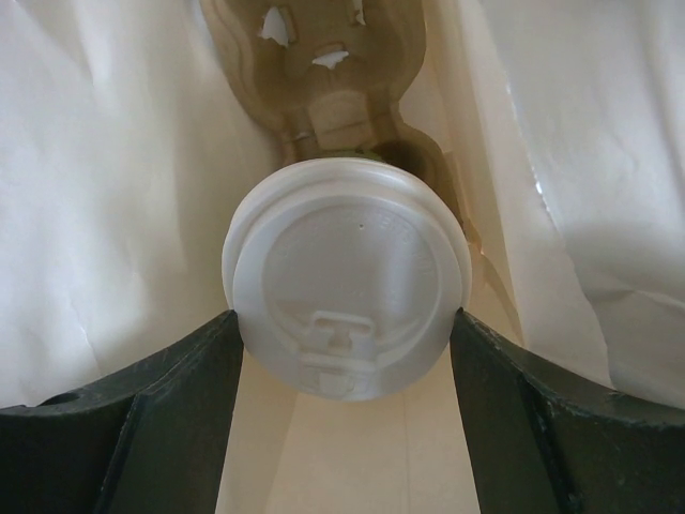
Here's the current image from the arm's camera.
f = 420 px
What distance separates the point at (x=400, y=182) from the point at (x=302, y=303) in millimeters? 52
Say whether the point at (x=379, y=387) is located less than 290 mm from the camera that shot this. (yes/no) yes
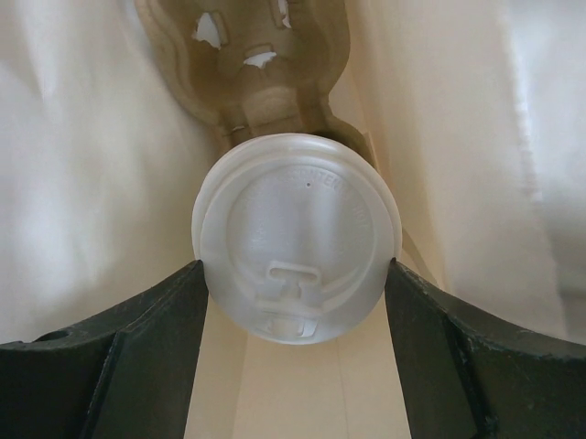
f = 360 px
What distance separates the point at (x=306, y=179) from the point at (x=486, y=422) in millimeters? 93
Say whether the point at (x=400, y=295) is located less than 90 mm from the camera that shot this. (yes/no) no
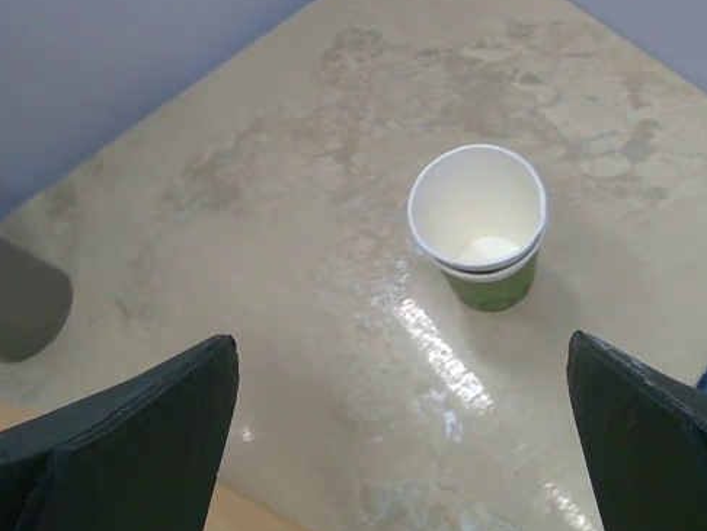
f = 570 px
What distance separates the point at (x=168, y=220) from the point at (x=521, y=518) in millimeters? 433
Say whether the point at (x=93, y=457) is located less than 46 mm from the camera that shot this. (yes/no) no
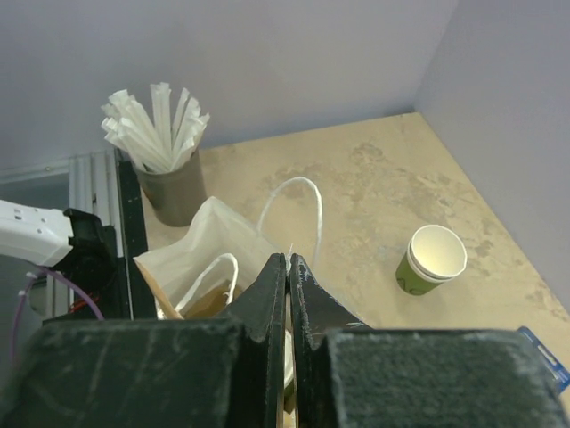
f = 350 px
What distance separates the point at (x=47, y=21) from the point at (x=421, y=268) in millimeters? 675
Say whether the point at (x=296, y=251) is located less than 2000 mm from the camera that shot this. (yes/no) yes
